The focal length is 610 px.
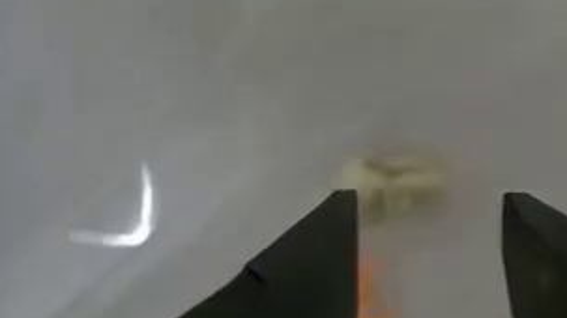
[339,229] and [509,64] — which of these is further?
[509,64]

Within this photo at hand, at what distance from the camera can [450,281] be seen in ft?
0.518

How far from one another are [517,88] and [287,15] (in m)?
0.056

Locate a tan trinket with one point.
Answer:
[395, 182]

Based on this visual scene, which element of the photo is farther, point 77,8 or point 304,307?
point 77,8

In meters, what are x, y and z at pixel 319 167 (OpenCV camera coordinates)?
(0.009, 0.002, 0.149)

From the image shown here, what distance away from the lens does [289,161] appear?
0.149 meters

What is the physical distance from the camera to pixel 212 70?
0.468ft

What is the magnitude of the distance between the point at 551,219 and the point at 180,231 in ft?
0.320

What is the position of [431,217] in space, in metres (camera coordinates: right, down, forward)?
(0.038, 0.015, 0.151)

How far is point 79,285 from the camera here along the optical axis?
0.554ft

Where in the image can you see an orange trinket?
(369, 303)

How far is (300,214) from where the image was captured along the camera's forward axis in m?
0.155

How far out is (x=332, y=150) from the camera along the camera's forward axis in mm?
147

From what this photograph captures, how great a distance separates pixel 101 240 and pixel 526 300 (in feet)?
0.361

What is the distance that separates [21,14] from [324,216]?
0.090m

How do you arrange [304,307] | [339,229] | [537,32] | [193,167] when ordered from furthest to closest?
1. [193,167]
2. [537,32]
3. [339,229]
4. [304,307]

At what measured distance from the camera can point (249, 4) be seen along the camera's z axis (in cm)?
13.6

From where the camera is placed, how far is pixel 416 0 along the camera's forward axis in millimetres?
131
